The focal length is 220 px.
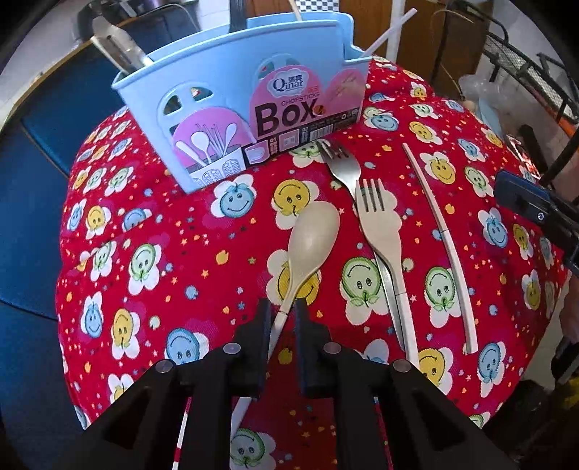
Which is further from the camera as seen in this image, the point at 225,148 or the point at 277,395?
the point at 225,148

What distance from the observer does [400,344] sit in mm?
110

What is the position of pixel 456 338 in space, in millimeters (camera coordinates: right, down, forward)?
(112, 59, 104)

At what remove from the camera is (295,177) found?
6.30 inches

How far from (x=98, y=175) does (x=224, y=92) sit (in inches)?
8.44

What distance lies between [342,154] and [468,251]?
0.12 meters

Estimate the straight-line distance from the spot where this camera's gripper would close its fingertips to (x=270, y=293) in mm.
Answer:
11

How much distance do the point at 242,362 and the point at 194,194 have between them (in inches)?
5.38

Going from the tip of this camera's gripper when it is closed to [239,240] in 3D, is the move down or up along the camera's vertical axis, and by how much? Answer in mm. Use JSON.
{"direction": "up", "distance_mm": 40}

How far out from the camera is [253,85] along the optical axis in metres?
0.11

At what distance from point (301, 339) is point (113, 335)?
0.15 meters

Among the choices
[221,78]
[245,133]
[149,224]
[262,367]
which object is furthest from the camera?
[149,224]

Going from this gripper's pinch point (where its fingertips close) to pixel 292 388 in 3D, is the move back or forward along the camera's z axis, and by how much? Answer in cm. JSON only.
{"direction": "back", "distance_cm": 2.2}

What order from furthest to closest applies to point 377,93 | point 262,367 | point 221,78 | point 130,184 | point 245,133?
1. point 377,93
2. point 130,184
3. point 245,133
4. point 221,78
5. point 262,367

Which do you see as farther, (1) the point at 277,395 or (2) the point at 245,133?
(2) the point at 245,133

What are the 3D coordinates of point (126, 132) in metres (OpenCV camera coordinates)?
(-0.227, -0.166, 0.229)

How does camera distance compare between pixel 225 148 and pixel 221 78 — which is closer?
pixel 221 78

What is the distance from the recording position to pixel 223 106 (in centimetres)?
11.5

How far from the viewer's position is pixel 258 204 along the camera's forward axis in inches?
6.09

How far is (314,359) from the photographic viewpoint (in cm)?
7.5

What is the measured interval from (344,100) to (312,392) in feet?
0.66

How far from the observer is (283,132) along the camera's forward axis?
15.6 centimetres

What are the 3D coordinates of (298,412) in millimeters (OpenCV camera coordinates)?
(8, 93, 102)

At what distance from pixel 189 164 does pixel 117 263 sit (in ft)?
0.33

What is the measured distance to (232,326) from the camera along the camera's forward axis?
125 millimetres

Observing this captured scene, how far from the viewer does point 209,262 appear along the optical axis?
0.465 feet

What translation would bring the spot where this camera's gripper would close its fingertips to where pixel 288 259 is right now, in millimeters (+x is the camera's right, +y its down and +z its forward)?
(3, -28, 6)
